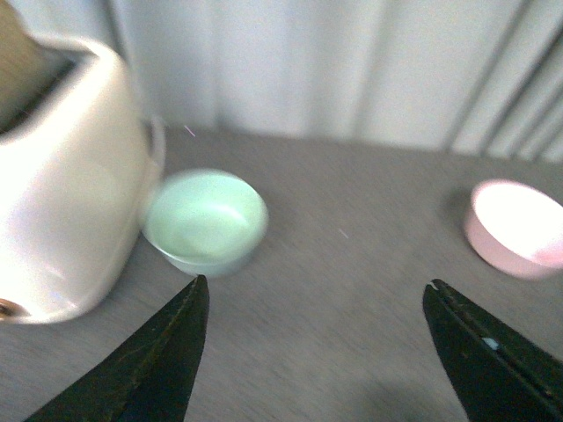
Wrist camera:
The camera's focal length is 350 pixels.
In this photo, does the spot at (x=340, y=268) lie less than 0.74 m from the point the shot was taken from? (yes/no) Yes
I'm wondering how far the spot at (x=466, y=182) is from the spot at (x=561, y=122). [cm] 15.5
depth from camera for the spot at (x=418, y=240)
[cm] 45.7
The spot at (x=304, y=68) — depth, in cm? 45.3
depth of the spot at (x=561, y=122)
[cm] 51.8
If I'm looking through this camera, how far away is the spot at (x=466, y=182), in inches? 21.7
